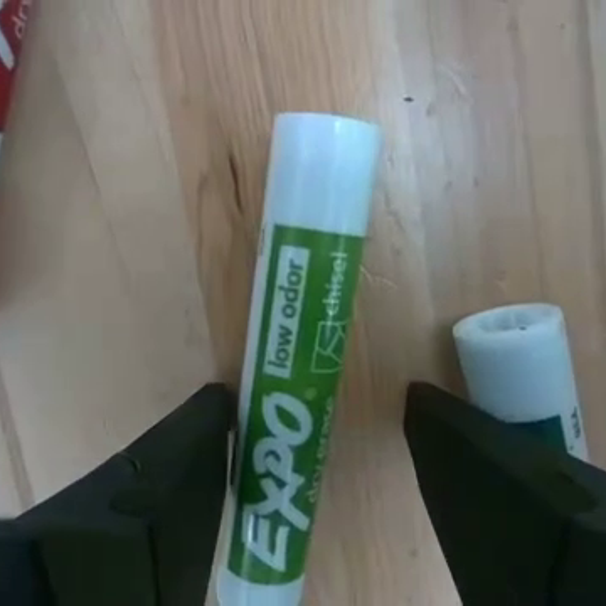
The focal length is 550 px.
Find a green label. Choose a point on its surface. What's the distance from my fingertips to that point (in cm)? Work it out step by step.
Where the fingertips would meet: at (319, 399), depth ~ 10.9 cm
Green label: at (315, 258), depth ~ 8.2 cm
Forward = object depth - fingertip depth = 8.2 - 10.9 = -2.7 cm
Right of the fingertips ~ -0.3 cm
Down from the fingertips ~ -2.6 cm
Straight-line distance = sqrt(forward**2 + right**2 + down**2) = sqrt((-2.7)**2 + (-0.3)**2 + (-2.6)**2) = 3.8 cm
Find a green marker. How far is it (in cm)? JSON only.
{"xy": [325, 145], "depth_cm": 7.9}
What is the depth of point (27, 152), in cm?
9.6
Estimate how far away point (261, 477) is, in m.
0.090
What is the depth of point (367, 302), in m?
0.098
